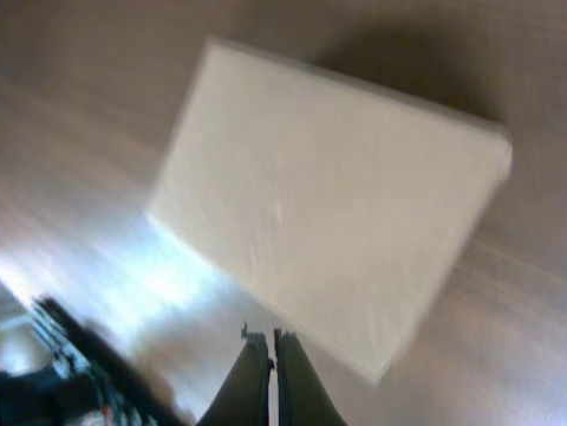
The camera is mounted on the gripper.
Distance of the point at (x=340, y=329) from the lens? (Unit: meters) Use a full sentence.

The estimated depth of the point at (x=340, y=329) from the camera is 0.220 m.

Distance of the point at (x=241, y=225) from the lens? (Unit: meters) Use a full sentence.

The distance between the lens and the point at (x=241, y=225) is 0.254 m.

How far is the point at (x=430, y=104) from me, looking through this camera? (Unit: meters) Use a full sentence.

The point at (x=430, y=104) is at a depth of 0.285 m.

